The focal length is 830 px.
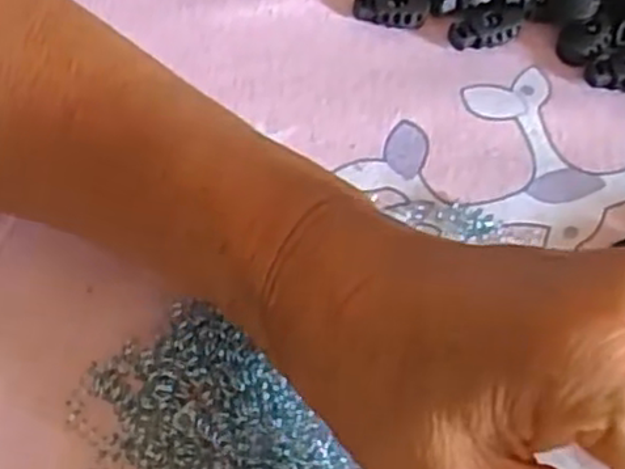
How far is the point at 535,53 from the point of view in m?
0.343

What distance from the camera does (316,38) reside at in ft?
1.113

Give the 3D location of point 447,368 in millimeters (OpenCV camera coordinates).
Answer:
(28, 28, 176)

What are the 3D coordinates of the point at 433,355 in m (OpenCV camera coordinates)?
(0.025, 0.026, 0.178)

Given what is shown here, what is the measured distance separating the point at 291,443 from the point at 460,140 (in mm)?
138

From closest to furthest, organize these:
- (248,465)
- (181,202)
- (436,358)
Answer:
(436,358) < (181,202) < (248,465)

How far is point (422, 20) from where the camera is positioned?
341 mm

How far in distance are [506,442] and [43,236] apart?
0.177 m

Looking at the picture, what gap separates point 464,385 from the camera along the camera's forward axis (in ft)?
0.573

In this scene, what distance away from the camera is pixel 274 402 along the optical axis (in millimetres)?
262

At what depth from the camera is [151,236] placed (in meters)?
0.226

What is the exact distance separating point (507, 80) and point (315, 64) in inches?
2.94

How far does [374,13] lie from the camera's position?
34.2 centimetres

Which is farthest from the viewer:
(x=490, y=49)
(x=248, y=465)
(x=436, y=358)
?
(x=490, y=49)

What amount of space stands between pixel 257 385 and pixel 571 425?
0.121 metres

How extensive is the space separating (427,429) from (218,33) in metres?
0.210

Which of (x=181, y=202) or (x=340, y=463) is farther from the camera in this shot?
(x=340, y=463)

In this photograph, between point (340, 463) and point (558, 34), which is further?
point (558, 34)

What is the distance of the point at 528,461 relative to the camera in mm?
186

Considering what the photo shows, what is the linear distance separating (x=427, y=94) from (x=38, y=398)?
0.606 feet

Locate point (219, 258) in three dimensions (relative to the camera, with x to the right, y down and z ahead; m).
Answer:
(-0.024, 0.006, 0.215)

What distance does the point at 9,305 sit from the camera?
0.278m

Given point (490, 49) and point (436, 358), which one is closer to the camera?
point (436, 358)
